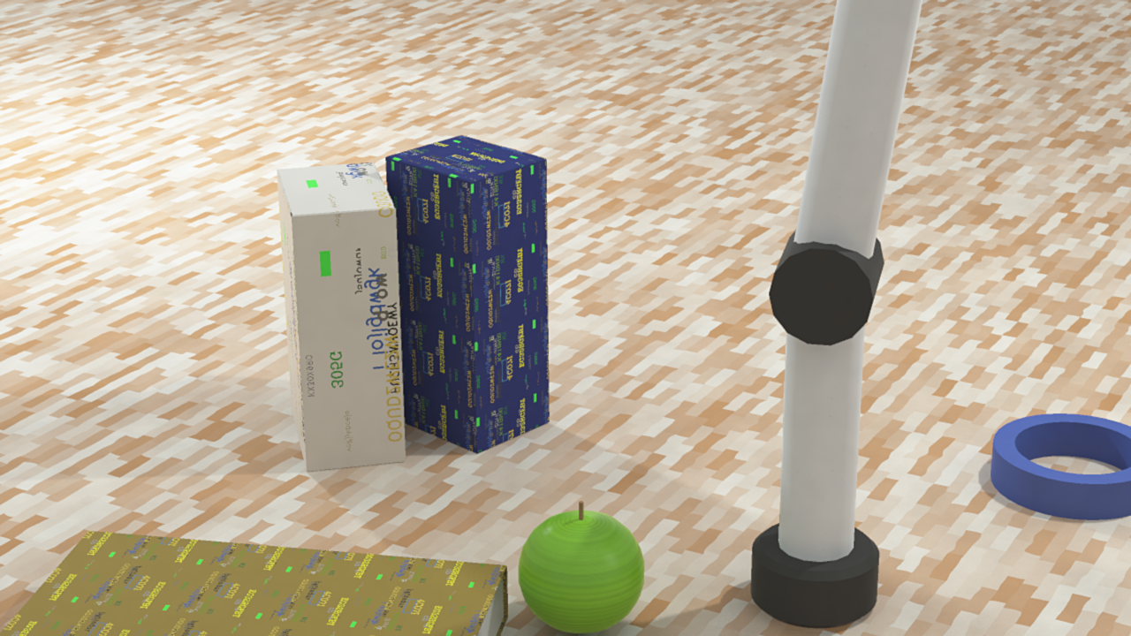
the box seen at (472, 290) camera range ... 1244 mm
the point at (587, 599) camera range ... 1043 mm
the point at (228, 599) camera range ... 1048 mm
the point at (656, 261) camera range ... 1623 mm
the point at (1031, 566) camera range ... 1142 mm
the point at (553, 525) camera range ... 1062 mm
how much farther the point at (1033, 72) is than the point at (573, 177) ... 342 mm
